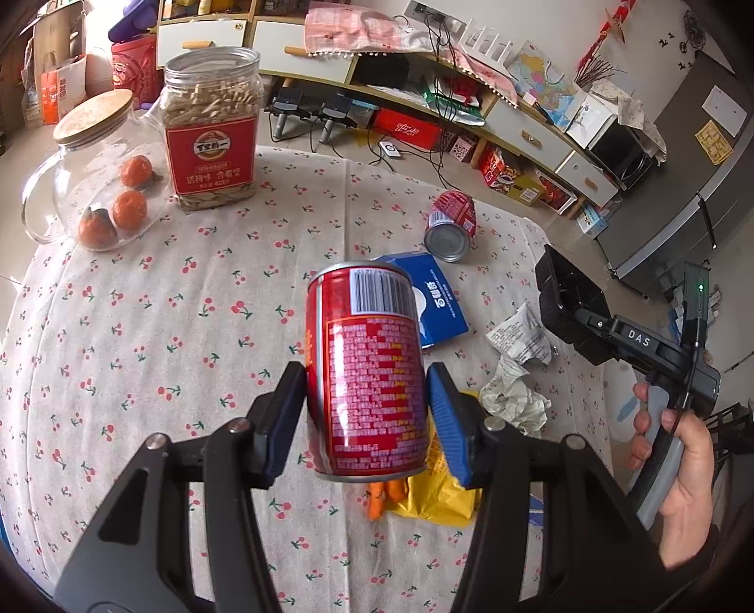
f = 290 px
Next: the blue box at (441, 318) or the red can at (367, 405), which is closer to the camera? Return JSON.
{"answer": "red can"}
What's the red can at (367, 405)'s width? I need it in millimeters. Return JSON.
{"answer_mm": 44}
